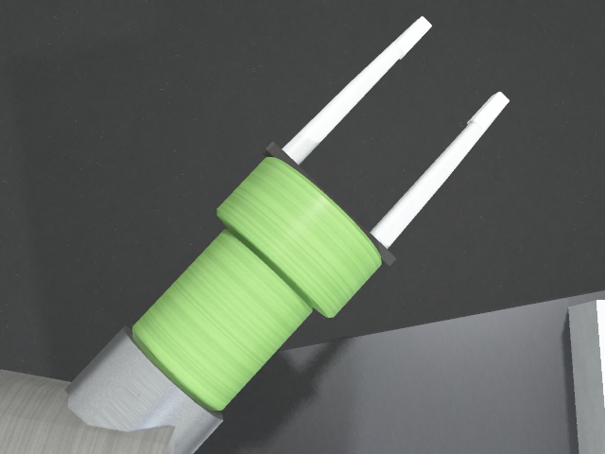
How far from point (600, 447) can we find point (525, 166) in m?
0.85

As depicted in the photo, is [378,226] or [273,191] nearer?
[273,191]

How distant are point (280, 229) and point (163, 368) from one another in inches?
3.38

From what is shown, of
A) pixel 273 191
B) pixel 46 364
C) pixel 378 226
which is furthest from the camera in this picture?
pixel 46 364

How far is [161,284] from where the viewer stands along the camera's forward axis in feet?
4.59

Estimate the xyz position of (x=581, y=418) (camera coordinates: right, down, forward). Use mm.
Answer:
(209, 143, 647)

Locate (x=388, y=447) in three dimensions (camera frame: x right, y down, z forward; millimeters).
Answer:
(67, 170, 664)

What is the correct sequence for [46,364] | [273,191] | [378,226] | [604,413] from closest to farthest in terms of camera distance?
[273,191] → [378,226] → [604,413] → [46,364]

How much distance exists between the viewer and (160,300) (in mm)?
429

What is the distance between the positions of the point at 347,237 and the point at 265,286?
45 mm

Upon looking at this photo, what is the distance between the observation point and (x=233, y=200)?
427mm

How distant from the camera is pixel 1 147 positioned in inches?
57.03

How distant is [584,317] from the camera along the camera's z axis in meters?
0.63

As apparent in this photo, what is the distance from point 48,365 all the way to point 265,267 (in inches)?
42.09

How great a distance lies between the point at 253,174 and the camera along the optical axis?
0.43 m

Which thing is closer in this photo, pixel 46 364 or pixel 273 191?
pixel 273 191

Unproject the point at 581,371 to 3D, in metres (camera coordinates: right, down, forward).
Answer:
(0.208, 0.107, 0.643)

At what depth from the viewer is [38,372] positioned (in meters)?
1.39

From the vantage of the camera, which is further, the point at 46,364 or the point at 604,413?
the point at 46,364

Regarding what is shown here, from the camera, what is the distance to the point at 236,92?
1445 millimetres

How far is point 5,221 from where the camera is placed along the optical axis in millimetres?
1428

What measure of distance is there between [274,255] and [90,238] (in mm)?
1067

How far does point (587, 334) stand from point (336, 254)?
11.59 inches
